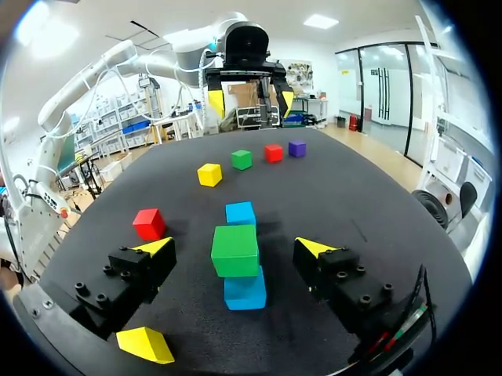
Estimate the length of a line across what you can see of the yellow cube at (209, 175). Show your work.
True span ≈ 4.2 cm
Endpoints: (198, 175), (221, 175)
Span in the image = 221 − 198 = 23 px
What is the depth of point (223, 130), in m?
4.13
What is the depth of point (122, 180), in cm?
36.0
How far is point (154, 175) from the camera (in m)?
0.36
